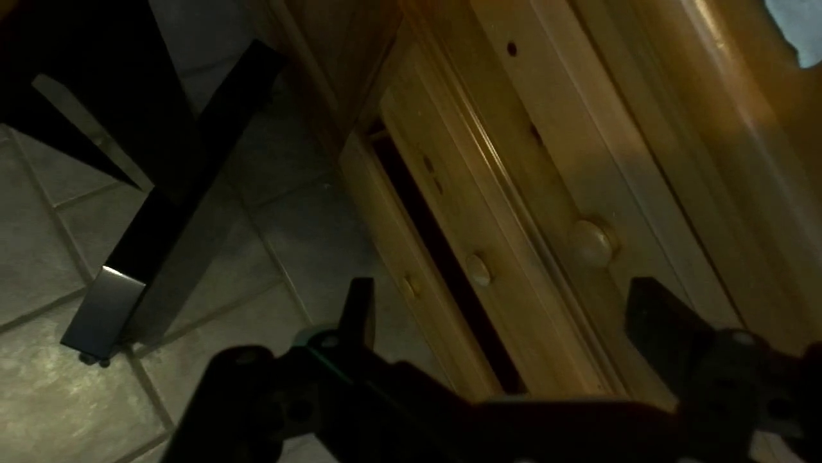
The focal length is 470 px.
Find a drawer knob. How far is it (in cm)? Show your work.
Position in the image: (480, 275)
Opposite edges: (468, 255), (487, 286)
Size in the image = √((487 − 468)² + (286 − 255)²) = 36 px
Actual size ≈ 4.7 cm
Distance = focal length × actual size ÷ size in the image = 470 × 4.7 ÷ 36 = 61.4 cm
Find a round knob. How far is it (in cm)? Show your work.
Position in the image: (592, 242)
Opposite edges: (569, 232), (612, 257)
Size in the image = √((612 − 569)² + (257 − 232)²) = 50 px
Actual size ≈ 4.3 cm
Distance = focal length × actual size ÷ size in the image = 470 × 4.3 ÷ 50 = 40.4 cm
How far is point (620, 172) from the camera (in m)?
0.35
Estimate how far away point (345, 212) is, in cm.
104.5
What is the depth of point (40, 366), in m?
0.85
